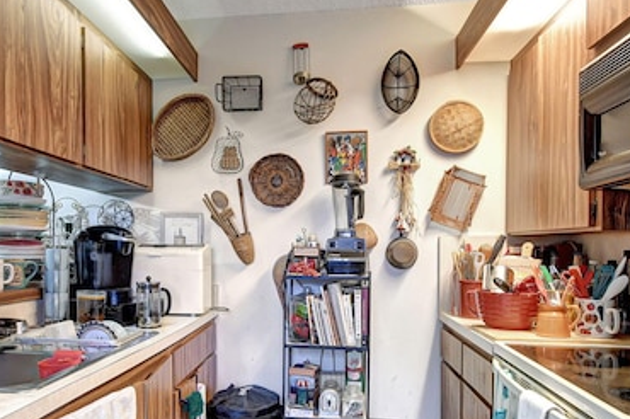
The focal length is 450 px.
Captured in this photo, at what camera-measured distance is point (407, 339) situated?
8.12ft

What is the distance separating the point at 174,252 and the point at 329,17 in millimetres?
1558

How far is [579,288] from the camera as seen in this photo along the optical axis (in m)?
1.93

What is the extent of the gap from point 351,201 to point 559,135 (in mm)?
920

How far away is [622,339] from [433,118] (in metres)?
1.33

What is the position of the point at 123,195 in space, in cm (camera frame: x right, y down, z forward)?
(-114, -8, 254)

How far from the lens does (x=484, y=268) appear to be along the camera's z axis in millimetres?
2364

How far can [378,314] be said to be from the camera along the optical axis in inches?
97.7

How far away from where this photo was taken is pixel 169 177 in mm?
2545

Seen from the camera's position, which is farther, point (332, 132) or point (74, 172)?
point (332, 132)

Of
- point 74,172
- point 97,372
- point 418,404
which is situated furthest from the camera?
point 418,404

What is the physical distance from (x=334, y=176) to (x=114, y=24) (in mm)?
1225

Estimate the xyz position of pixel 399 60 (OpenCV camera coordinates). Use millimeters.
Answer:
(439, -803, 2549)

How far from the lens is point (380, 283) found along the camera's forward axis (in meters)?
2.49

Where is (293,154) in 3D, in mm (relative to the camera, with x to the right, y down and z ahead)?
(-136, -305, 2539)

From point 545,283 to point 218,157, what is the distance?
68.1 inches

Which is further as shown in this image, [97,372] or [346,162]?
[346,162]

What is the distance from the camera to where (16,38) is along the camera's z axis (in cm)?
137

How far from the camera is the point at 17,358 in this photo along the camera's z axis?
4.28 ft

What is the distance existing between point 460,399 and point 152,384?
4.52 ft

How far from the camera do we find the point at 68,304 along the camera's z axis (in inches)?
74.6

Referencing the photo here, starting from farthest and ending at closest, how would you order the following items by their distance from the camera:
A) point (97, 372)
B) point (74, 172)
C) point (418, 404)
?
point (418, 404) → point (74, 172) → point (97, 372)

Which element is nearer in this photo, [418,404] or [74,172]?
[74,172]
